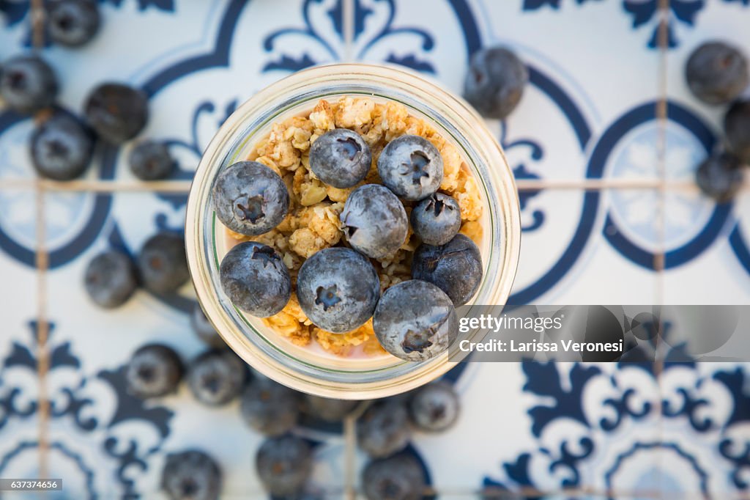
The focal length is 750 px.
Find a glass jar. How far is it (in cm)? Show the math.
Pixel: (298, 102)
Endpoints: (248, 361), (442, 89)
Size in the image = √((442 − 248)² + (361 − 89)²) = 334 px
Actual size ≈ 7.8 cm
Distance = focal length × actual size / size in the image = 750 × 7.8 / 334 = 17.5 cm
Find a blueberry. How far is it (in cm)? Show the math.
Pixel: (338, 289)
Endpoints: (318, 251), (357, 326)
Size in the image = √((357 − 318)² + (326 − 251)²) = 85 px
Actual size ≈ 1.7 cm
Distance = focal length × actual size / size in the image = 750 × 1.7 / 85 = 15.0 cm
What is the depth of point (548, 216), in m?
0.227
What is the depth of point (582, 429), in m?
0.235
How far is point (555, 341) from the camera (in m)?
0.227
